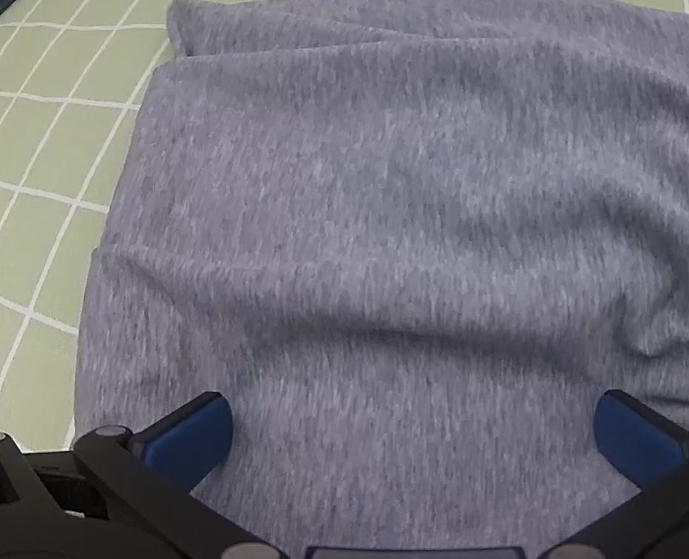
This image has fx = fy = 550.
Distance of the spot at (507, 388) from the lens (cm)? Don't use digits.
fourteen centimetres
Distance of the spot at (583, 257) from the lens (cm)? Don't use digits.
thirteen centimetres
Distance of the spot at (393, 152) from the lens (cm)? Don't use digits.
sixteen centimetres
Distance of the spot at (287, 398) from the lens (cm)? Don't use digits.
fourteen centimetres
